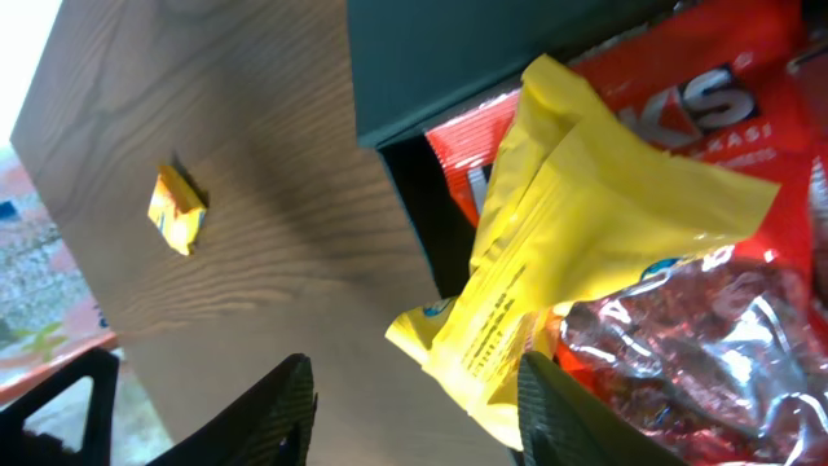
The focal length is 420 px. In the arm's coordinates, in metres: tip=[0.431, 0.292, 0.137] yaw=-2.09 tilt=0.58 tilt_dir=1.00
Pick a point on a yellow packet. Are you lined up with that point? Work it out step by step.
Yellow packet: pixel (622, 207)
Going straight down, the gripper lands at: (492, 293)
Error right in the picture ~ 0.030 m
Error up in the picture ~ 0.033 m
Picture right, in the arm's axes = (cos(yaw), sin(yaw)) = (cos(-2.09), sin(-2.09)) = (-0.496, -0.868)
Picture up, in the arm's axes = (-sin(yaw), cos(yaw)) = (0.868, -0.496)
Move = error right * picture right + error up * picture up = 0.030 * (-0.496, -0.868) + 0.033 * (0.868, -0.496) = (0.014, -0.042) m
New position = tip + move = (0.431, 0.292) + (0.014, -0.042) = (0.445, 0.250) m
Length of the move = sqrt(0.014**2 + (-0.042)**2) = 0.044 m
Lined up (within 0.02 m)? 0.044 >= 0.02, so no
